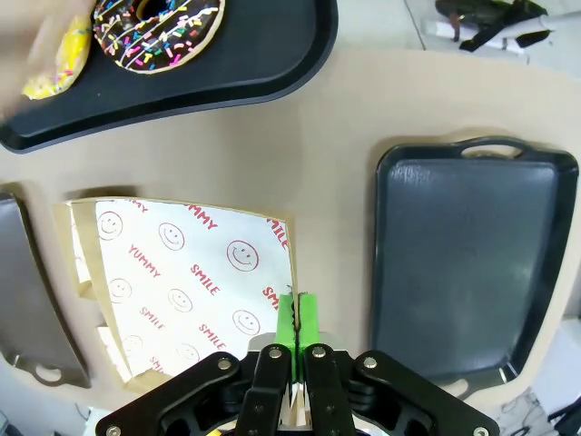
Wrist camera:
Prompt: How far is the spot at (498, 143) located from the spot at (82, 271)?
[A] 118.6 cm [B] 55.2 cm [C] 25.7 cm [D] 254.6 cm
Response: B

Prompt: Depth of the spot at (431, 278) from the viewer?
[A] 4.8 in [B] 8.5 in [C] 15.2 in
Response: C

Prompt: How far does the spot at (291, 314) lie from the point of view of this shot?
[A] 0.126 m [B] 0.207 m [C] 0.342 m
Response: A

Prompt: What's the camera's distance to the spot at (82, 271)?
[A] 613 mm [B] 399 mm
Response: B

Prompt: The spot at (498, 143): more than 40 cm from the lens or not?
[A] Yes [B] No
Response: B

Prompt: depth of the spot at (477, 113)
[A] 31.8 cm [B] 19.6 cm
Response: A

